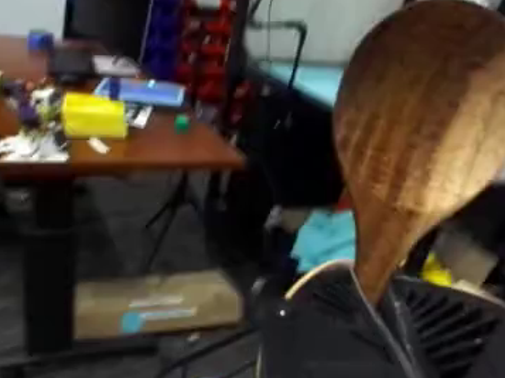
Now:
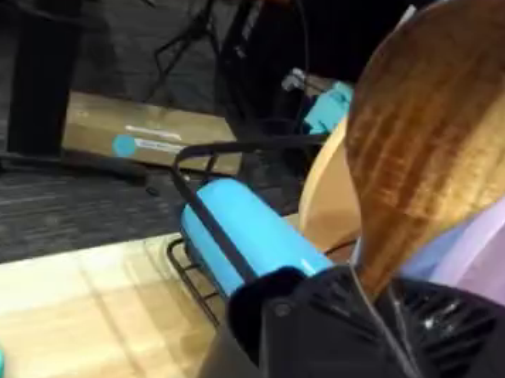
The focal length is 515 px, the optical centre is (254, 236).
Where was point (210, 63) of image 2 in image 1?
[196, 224]
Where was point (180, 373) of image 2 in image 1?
out of view
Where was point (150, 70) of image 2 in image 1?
[144, 242]
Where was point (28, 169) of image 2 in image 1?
[48, 367]
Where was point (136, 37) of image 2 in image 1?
[126, 217]
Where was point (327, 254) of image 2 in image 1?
out of view
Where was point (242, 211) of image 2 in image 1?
out of view
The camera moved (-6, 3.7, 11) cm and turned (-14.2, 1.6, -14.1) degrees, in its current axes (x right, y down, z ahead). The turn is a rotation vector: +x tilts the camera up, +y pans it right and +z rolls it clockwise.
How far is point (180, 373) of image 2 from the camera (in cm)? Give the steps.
Match in image 1: out of view, so can't triangulate
Depth ≈ 33.1 cm
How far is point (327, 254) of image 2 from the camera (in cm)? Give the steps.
Match in image 1: out of view, so can't triangulate
Depth ≈ 36.0 cm
